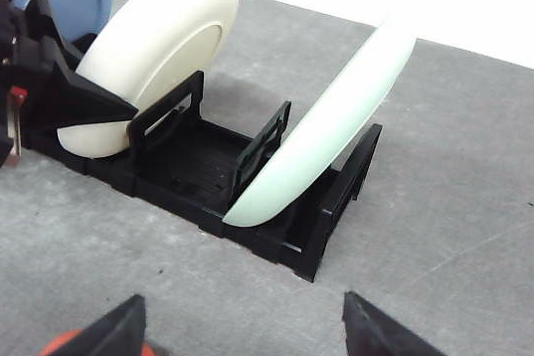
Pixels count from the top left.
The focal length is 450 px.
Report the longest visible dimension of the white plate at (x=342, y=109). Report lengths in centimetres.
=> About 15.2 cm
What's the depth of the white plate at (x=342, y=109) in this frame in centimetres?
=> About 23.9 cm
